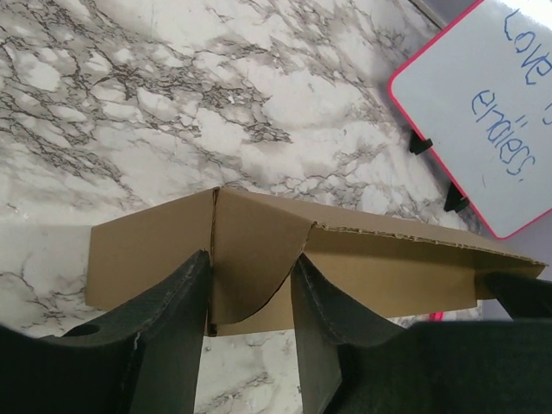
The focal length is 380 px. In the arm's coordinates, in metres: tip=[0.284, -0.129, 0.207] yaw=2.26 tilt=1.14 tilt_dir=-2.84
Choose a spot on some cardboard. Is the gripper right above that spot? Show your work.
Cardboard: pixel (224, 223)
Spot straight below the gripper: (249, 258)
Error right in the picture ≈ -0.005 m
Error up in the picture ≈ 0.014 m
Picture right, in the arm's axes = (cos(yaw), sin(yaw)) = (cos(2.26), sin(2.26)) = (-0.636, 0.772)
Picture up, in the arm's axes = (-sin(yaw), cos(yaw)) = (-0.772, -0.636)
Move = error right × picture right + error up × picture up = -0.005 × (-0.636, 0.772) + 0.014 × (-0.772, -0.636) = (-0.008, -0.013) m
New position = tip + move = (0.284, -0.129) + (-0.008, -0.013) = (0.276, -0.142) m
Distance to move = √((-0.008)² + (-0.013)²) = 0.015 m
Lined up (within 0.02 m)? 0.015 < 0.02, so yes
